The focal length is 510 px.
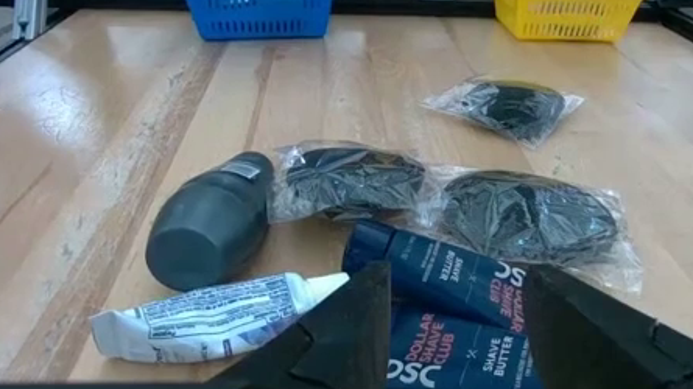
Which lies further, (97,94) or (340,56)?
(340,56)

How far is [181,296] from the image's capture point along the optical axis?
0.682 ft

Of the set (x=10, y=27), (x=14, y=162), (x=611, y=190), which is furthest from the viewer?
(x=10, y=27)

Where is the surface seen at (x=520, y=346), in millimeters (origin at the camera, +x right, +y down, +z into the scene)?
(65, 57, 183)

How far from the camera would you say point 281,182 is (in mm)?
271

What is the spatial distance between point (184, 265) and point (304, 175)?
80mm

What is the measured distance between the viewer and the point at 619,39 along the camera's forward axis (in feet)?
1.88

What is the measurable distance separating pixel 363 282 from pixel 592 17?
560mm

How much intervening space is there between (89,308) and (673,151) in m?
0.38

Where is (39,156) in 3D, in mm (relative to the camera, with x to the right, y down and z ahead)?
(-191, -24, 343)

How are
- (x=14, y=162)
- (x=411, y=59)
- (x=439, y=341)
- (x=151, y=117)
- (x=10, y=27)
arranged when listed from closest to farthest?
(x=439, y=341)
(x=14, y=162)
(x=151, y=117)
(x=411, y=59)
(x=10, y=27)

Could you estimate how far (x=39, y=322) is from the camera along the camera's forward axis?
0.23m

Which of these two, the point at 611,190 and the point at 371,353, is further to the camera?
the point at 611,190

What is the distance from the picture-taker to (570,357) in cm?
7.8

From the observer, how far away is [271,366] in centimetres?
6.4

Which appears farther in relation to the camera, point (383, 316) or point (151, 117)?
point (151, 117)

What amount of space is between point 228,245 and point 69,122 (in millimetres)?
231

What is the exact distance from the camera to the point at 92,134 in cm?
36.8

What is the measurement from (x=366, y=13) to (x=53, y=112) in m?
0.38

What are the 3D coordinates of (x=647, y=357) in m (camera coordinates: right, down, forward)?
(0.038, 0.021, 0.061)

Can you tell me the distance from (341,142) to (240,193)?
10.6 centimetres

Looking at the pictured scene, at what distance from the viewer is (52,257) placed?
0.26 meters

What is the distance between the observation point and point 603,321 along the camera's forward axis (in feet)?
0.24
